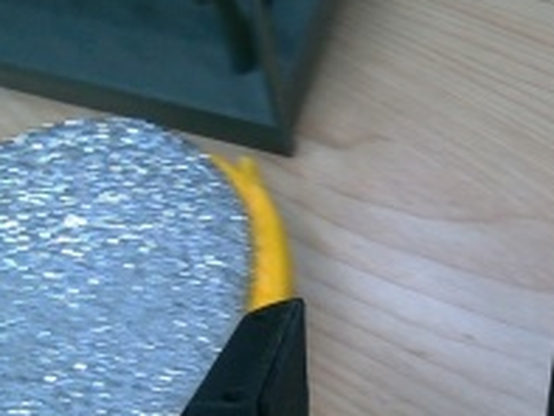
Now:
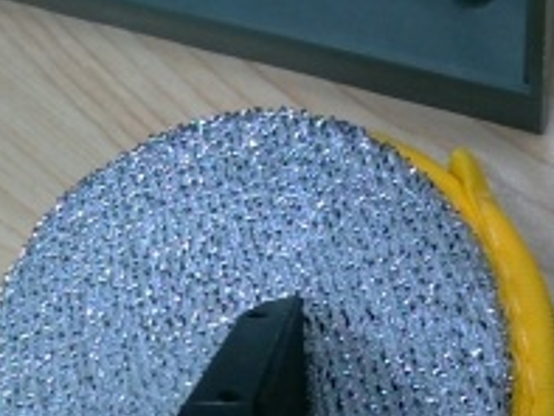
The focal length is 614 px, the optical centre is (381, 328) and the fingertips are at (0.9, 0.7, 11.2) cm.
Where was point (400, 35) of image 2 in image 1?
[190, 89]
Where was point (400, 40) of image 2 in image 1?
[196, 95]
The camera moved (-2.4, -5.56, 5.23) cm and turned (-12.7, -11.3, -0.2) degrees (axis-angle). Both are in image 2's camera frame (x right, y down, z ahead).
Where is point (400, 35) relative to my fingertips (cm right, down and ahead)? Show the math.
Match in image 1: (190, 89)
Lens distortion: small
With the camera's turn undone = (190, 89) rotated by (12.7, 11.3, 0.2) degrees = (304, -71)
Disparity in y = -71 - 35 = -106 px
Pixels from centre = -71 - 328 = -399 px
Depth = (focal length * move down - pixels from centre * move ahead) / disparity = (614 * (-5.56) - (-399) * 5.23) / (-106) = (-3413.84 - (-2086.77)) / (-106) = -1327.07 / (-106) = 12.5 cm
Right of the camera = (x - centre x) * depth / focal length = (400 - 381) * 12.5 / 614 = 0.4 cm
Down from the camera = (y - centre y) * depth / focal length = (35 - 328) * 12.5 / 614 = -6.0 cm
From the fingertips = (right, down, depth) - fingertips = (0.4, -6.0, 12.5) - (0.9, 0.7, 11.2) = (-0.5, -6.7, 1.3) cm
Between the fingers? no
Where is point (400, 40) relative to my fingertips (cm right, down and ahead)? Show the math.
Match in image 1: (196, 95)
Lens distortion: small
With the camera's turn undone = (196, 95) rotated by (12.7, 11.3, 0.2) degrees = (310, -65)
Disparity in y = -65 - 40 = -105 px
Pixels from centre = -65 - 328 = -393 px
Depth = (focal length * move down - pixels from centre * move ahead) / disparity = (614 * (-5.56) - (-393) * 5.23) / (-105) = (-3413.84 - (-2055.39)) / (-105) = -1358.45 / (-105) = 12.9 cm
Right of the camera = (x - centre x) * depth / focal length = (400 - 381) * 12.9 / 614 = 0.4 cm
Down from the camera = (y - centre y) * depth / focal length = (40 - 328) * 12.9 / 614 = -6.1 cm
From the fingertips = (right, down, depth) - fingertips = (0.4, -6.1, 12.9) - (0.9, 0.7, 11.2) = (-0.5, -6.8, 1.7) cm
Between the fingers? no
